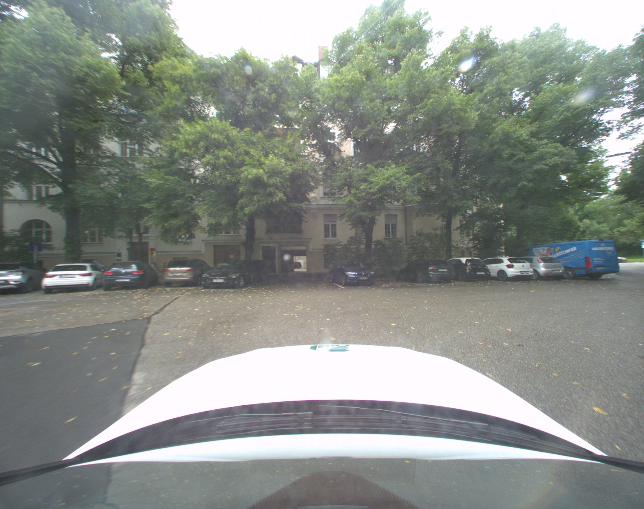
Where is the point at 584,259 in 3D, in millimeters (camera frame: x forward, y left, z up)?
(13882, -14849, -344)

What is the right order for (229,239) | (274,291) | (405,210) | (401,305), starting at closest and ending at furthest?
(401,305) → (274,291) → (229,239) → (405,210)

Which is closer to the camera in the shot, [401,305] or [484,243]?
[401,305]

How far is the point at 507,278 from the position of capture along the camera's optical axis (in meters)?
14.1

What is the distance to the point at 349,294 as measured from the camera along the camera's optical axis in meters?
9.33

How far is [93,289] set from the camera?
40.0 ft

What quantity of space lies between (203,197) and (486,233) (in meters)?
19.8

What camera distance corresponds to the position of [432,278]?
13.3m

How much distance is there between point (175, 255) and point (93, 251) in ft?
22.9

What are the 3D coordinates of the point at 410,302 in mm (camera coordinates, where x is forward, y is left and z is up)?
(7552, -2636, -1519)

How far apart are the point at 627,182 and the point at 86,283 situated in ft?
133

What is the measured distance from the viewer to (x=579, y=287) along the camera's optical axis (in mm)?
10818

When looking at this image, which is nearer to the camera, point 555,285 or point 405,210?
point 555,285

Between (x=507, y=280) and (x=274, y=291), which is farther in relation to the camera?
(x=507, y=280)

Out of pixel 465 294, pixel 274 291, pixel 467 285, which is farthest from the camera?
pixel 467 285

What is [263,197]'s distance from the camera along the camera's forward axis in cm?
1029

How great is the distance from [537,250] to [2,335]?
24356 millimetres

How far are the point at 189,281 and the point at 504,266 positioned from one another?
1799cm

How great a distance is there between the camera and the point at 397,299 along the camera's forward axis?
799 cm

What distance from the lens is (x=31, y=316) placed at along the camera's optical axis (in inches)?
260

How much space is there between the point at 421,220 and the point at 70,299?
2462 cm

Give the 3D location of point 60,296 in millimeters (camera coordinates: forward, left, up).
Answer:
(10974, 12128, -1954)

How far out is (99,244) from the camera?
21.3m
